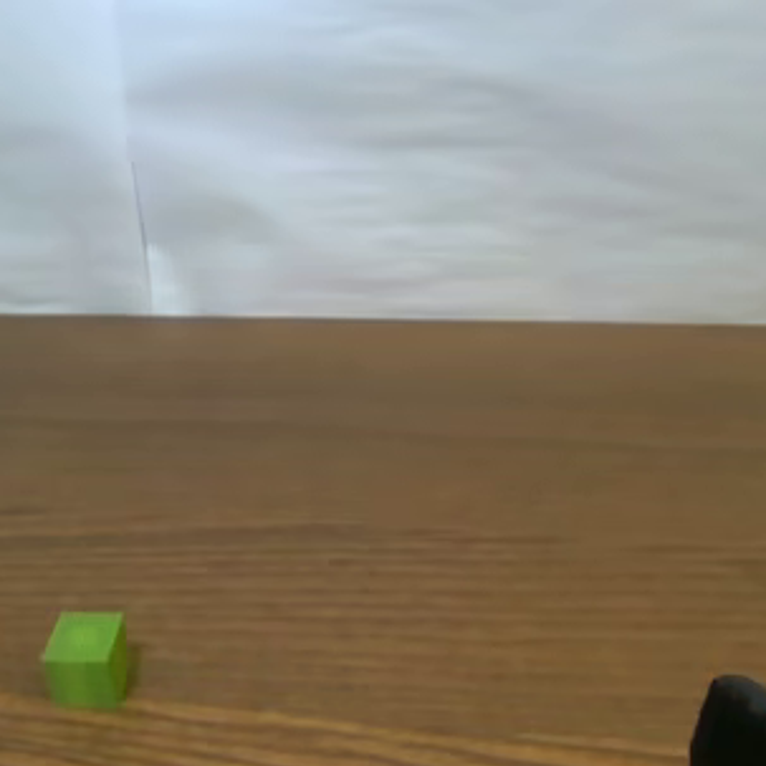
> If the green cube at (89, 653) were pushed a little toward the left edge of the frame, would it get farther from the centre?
yes
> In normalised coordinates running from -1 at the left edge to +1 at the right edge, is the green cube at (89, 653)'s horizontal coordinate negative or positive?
negative
